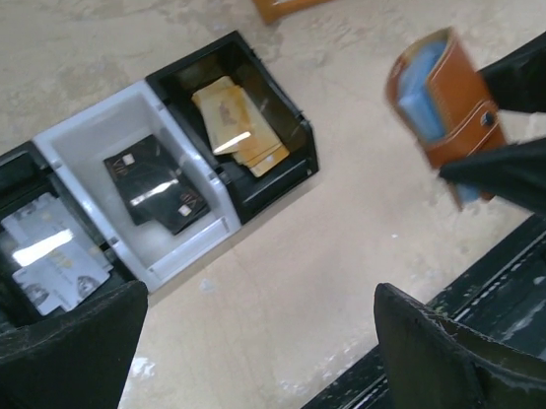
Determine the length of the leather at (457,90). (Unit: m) 0.079 metres
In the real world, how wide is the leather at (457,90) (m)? 0.055 metres
